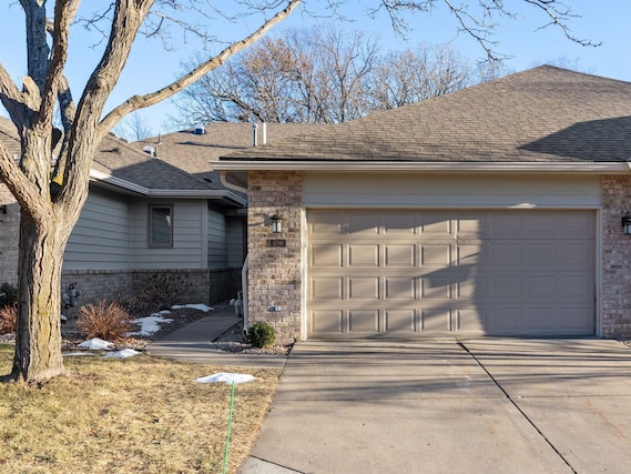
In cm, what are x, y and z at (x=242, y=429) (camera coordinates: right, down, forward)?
(-65, 171, 493)

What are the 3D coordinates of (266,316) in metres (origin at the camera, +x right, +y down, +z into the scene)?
(-0.78, 1.28, 8.91)

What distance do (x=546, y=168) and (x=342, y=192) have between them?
10.6 feet

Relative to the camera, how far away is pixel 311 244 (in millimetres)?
9106

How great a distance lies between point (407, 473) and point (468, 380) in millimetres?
2747

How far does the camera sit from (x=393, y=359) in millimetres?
7735

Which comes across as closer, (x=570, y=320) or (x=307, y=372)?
(x=307, y=372)

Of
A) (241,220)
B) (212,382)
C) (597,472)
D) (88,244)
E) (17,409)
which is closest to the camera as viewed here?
(597,472)

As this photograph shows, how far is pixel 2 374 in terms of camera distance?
20.8ft

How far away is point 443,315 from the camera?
9079 mm

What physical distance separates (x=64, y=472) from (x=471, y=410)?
12.1 ft

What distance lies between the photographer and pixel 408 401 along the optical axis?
5.80 meters

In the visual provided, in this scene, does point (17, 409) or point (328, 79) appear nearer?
point (17, 409)

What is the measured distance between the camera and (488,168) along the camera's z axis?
859 cm

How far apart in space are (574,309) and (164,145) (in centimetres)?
1440

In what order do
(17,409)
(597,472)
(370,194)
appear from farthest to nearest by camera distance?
(370,194) → (17,409) → (597,472)

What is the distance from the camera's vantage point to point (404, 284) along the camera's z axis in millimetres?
9062

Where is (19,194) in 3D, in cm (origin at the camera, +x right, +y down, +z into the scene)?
(-291, -42, 551)

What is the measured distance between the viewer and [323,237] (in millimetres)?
9117

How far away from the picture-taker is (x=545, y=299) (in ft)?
30.0

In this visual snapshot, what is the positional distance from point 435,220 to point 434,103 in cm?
315

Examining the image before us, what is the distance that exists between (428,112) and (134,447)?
8.21 metres

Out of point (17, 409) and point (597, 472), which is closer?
point (597, 472)
